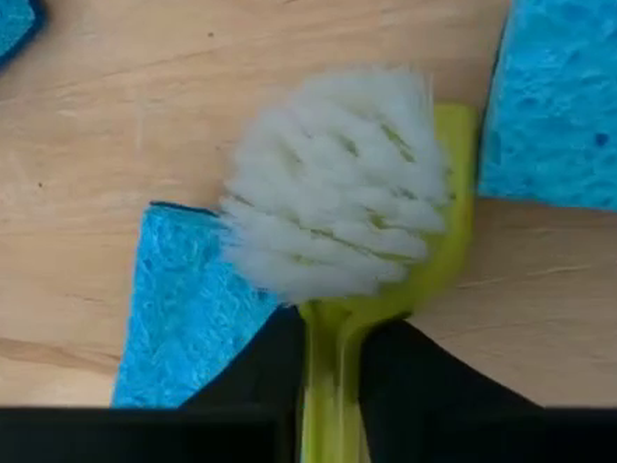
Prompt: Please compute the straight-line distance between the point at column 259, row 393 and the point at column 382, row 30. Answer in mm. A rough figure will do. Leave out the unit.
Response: 75

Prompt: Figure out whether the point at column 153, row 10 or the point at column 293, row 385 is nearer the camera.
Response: point at column 293, row 385

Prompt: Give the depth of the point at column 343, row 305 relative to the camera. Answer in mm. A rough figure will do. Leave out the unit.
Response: 92

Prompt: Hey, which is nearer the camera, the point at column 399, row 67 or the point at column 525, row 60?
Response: point at column 525, row 60

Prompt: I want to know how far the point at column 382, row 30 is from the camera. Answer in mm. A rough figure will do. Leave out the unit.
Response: 94

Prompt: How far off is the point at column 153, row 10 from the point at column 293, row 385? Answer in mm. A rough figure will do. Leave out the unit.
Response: 98

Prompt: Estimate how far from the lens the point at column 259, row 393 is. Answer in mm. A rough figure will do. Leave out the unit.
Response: 61

